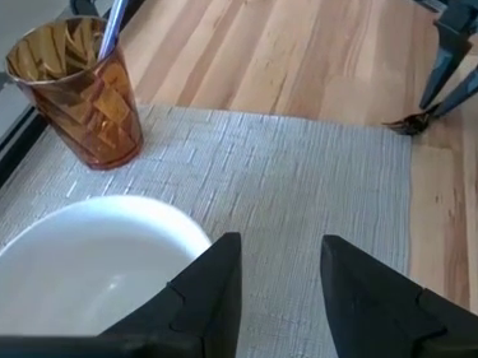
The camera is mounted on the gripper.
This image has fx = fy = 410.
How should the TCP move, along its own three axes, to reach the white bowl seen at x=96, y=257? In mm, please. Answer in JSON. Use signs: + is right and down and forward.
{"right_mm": -120, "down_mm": 94, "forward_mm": 161}
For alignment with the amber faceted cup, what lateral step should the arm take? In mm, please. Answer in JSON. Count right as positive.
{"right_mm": -142}
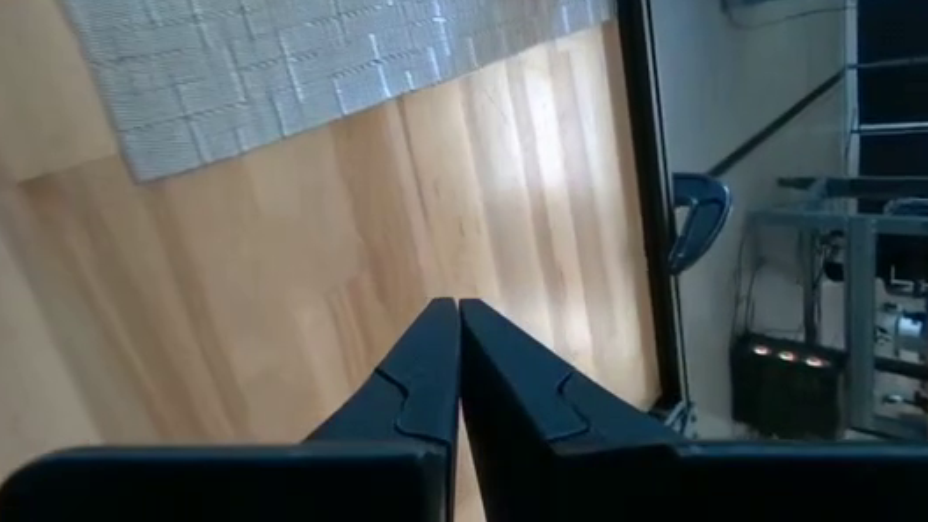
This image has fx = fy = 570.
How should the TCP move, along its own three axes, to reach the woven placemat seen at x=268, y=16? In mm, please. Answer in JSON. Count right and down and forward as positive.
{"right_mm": -71, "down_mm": -53, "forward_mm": 163}
